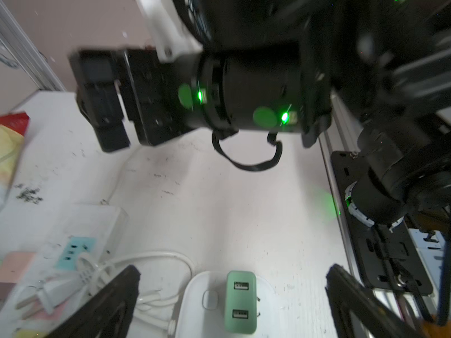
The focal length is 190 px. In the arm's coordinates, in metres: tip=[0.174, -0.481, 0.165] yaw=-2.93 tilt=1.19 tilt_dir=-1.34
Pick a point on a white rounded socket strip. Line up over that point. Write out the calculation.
White rounded socket strip: at (194, 310)
Spot straight below the gripper: (234, 301)
Offset right in the picture ≈ -0.046 m
Offset up in the picture ≈ 0.003 m
Picture right, in the arm's axes = (cos(yaw), sin(yaw)) = (cos(-2.93), sin(-2.93)) = (-0.978, -0.210)
Picture up, in the arm's axes = (-sin(yaw), cos(yaw)) = (0.210, -0.978)
Move = offset right × picture right + offset up × picture up = -0.046 × (-0.978, -0.210) + 0.003 × (0.210, -0.978) = (0.046, 0.007) m
New position = tip + move = (0.174, -0.481) + (0.046, 0.007) = (0.220, -0.474) m
Distance to move = √(0.046² + 0.007²) = 0.047 m
Lined up to begin with (within 0.02 m)? 0.047 ≥ 0.02, so no
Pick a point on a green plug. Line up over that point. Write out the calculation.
Green plug: at (241, 301)
Spot straight below the gripper: (234, 301)
Offset right in the picture ≈ 0.005 m
Offset up in the picture ≈ 0.000 m
Picture right, in the arm's axes = (cos(yaw), sin(yaw)) = (cos(-2.93), sin(-2.93)) = (-0.978, -0.210)
Picture up, in the arm's axes = (-sin(yaw), cos(yaw)) = (0.210, -0.978)
Move = offset right × picture right + offset up × picture up = 0.005 × (-0.978, -0.210) + 0.000 × (0.210, -0.978) = (-0.005, -0.001) m
New position = tip + move = (0.174, -0.481) + (-0.005, -0.001) = (0.169, -0.482) m
Distance to move = √((-0.005)² + (-0.001)²) = 0.005 m
Lined up to begin with (within 0.02 m)? 0.005 < 0.02, so yes
